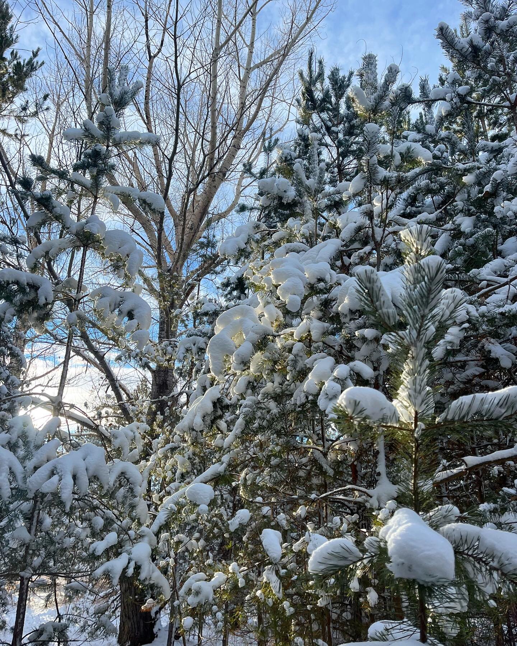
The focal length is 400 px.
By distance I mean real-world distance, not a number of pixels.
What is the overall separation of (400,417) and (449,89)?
142 inches

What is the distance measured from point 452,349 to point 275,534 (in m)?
1.56

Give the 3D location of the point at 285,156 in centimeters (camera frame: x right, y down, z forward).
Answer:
(25, -159, 381)

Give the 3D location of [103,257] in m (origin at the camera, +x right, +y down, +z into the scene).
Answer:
(-1.11, -0.47, 2.86)

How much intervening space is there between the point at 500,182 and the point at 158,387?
196 inches

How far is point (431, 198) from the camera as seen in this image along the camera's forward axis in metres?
3.91

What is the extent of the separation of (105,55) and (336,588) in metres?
7.29

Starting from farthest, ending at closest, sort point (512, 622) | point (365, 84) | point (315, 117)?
point (315, 117), point (365, 84), point (512, 622)

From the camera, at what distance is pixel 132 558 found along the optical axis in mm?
2732

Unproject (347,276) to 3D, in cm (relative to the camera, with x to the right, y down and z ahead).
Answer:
(64, -34, 289)

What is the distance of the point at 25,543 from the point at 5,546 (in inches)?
7.1

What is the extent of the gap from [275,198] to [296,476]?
7.58ft

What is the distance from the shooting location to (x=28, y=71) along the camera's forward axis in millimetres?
3582

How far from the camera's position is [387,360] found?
8.09 ft

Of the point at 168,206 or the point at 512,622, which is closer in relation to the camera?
the point at 512,622

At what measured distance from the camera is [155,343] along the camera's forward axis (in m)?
5.58

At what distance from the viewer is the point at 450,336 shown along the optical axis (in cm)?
205

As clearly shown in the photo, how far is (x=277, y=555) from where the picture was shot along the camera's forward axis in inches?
84.8

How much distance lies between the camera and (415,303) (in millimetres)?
949

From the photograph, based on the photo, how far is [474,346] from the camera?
2.84 m

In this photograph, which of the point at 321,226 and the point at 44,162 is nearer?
the point at 44,162

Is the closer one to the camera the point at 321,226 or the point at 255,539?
the point at 255,539

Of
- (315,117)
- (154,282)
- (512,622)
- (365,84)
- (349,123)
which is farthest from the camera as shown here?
(154,282)
